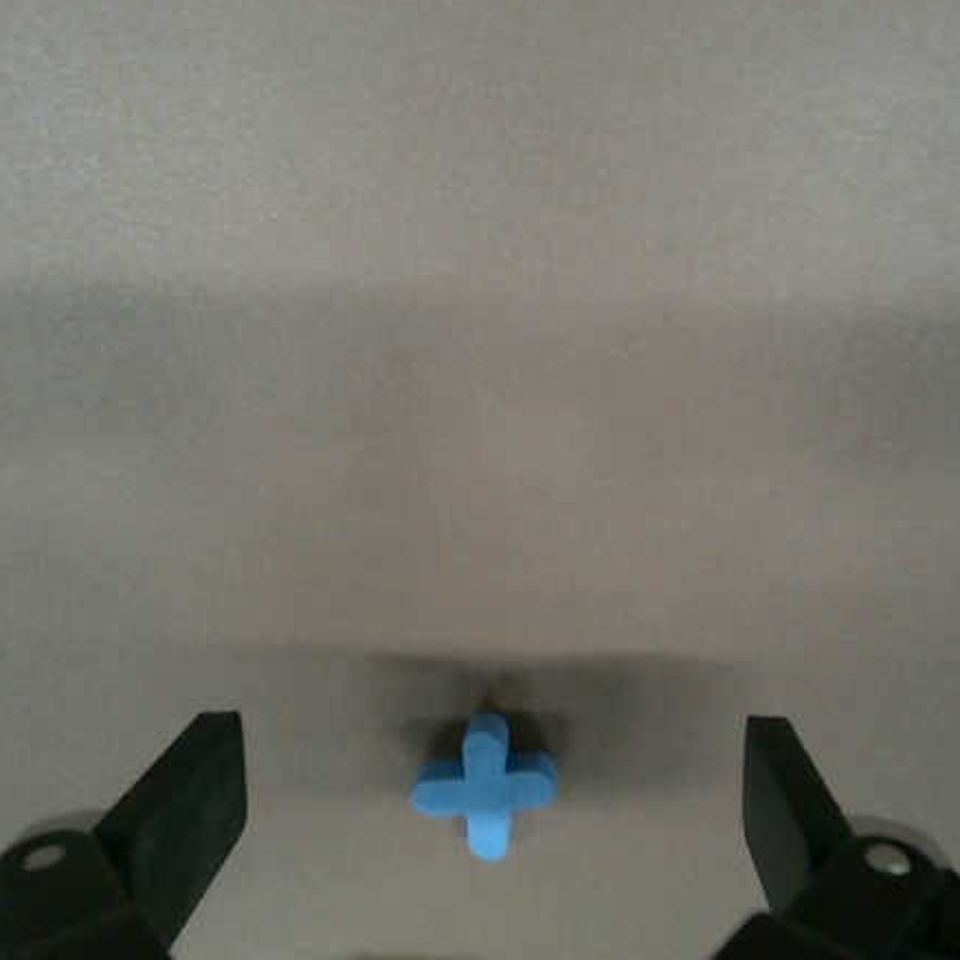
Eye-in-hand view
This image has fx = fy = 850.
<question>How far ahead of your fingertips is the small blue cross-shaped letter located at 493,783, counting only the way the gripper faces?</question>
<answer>0.4 inches</answer>
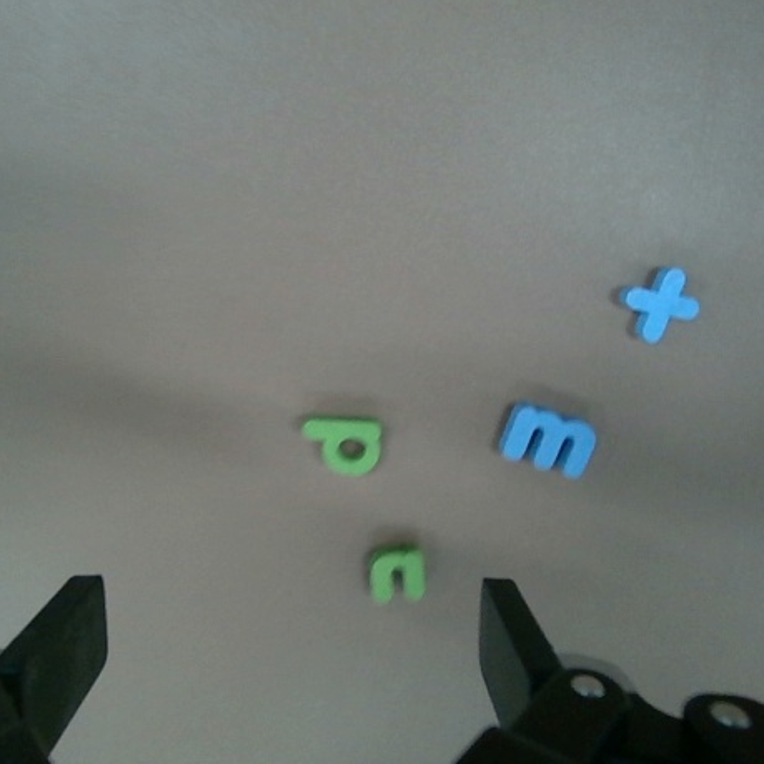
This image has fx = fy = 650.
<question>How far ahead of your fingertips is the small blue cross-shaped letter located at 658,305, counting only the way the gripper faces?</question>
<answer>3.9 inches</answer>
